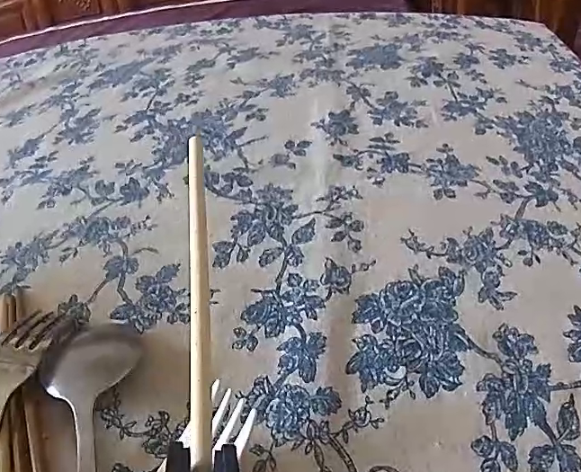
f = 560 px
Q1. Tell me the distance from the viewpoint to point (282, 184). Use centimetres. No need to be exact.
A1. 31 centimetres

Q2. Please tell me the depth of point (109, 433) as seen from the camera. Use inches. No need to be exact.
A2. 7 inches

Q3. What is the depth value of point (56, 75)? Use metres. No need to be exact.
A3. 0.51 metres

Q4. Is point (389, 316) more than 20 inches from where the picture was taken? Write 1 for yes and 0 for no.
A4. 0

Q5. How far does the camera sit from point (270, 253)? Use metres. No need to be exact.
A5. 0.26 metres

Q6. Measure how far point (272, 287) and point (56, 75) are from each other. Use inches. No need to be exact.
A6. 16 inches

